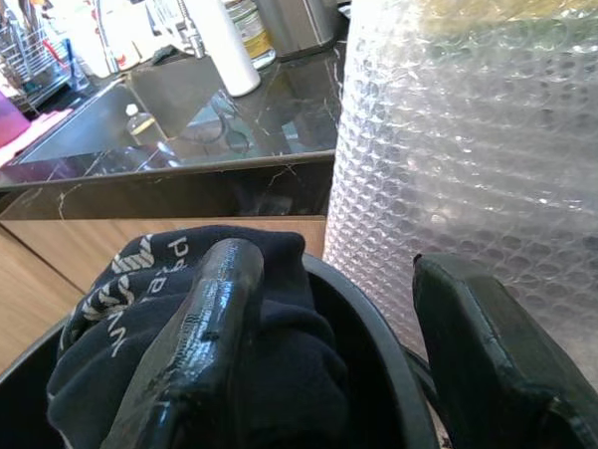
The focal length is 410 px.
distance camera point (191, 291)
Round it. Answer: about 8 cm
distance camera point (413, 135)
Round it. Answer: about 17 cm
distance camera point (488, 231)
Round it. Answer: about 17 cm
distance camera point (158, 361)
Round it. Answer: about 6 cm
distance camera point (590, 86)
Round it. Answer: about 12 cm
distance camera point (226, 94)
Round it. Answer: about 70 cm
